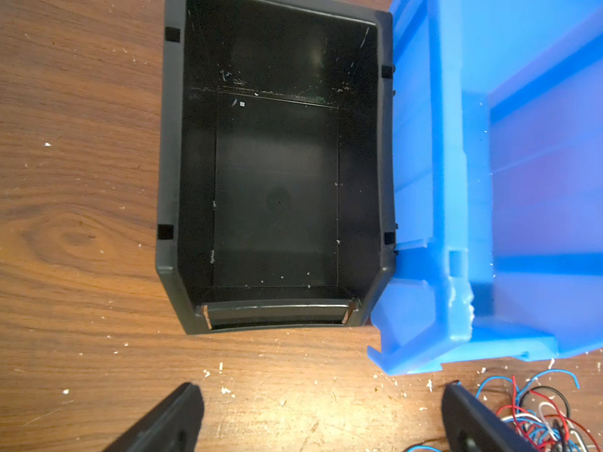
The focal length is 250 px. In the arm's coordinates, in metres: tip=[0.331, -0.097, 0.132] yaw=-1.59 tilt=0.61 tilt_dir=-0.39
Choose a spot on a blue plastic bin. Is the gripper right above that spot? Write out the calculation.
Blue plastic bin: pixel (537, 204)
Going straight down, the gripper lands at: (283, 326)
Gap right in the picture ≈ 0.199 m
Gap up in the picture ≈ 0.093 m
Picture right, in the arm's axes = (cos(yaw), sin(yaw)) = (cos(-1.59), sin(-1.59)) = (-0.019, -1.000)
Picture up, in the arm's axes = (-sin(yaw), cos(yaw)) = (1.000, -0.019)
Move = gap right · picture right + gap up · picture up = 0.199 · (-0.019, -1.000) + 0.093 · (1.000, -0.019) = (0.089, -0.201) m
Target = tip + move = (0.331, -0.097) + (0.089, -0.201) = (0.420, -0.298) m
Distance to move = √(0.089² + (-0.201)²) = 0.220 m
Lined up (within 0.02 m)? 0.220 ≥ 0.02, so no
